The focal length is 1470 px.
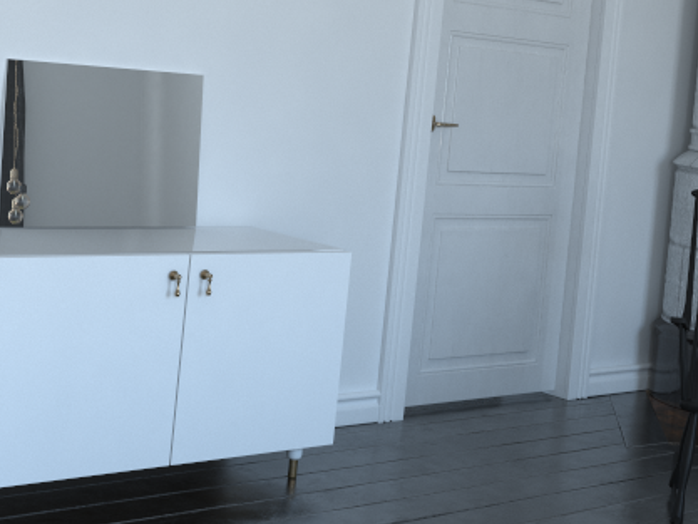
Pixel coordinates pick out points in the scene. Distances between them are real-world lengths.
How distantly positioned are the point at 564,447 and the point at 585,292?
3.19 ft

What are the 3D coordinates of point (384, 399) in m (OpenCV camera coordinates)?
(0.14, 0.50, 5.64)

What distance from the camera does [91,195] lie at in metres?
4.70

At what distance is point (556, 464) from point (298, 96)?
1572 millimetres

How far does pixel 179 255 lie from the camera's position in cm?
432

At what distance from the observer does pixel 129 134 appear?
476 centimetres

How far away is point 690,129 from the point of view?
640 centimetres

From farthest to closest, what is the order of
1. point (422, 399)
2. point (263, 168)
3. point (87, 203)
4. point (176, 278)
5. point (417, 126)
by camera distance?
point (422, 399) → point (417, 126) → point (263, 168) → point (87, 203) → point (176, 278)

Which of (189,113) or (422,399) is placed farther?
(422,399)

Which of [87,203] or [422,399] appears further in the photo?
[422,399]

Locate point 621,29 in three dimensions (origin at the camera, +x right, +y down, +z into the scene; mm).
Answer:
(1162, -986, 6158)

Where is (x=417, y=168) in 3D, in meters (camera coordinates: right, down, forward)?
(0.26, -0.35, 5.55)

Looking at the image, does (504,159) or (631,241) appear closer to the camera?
(504,159)

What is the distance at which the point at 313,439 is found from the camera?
4.75 meters

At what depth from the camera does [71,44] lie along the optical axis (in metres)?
4.61

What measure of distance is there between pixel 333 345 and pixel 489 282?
1.42 metres

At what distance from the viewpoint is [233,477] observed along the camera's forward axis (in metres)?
4.79

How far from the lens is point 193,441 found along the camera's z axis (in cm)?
446

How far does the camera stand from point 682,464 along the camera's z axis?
14.9 ft

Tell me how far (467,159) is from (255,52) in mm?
1155

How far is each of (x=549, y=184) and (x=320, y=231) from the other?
1252 millimetres

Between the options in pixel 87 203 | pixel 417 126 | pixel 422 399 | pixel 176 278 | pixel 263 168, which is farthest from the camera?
pixel 422 399

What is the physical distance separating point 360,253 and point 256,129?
2.22 ft
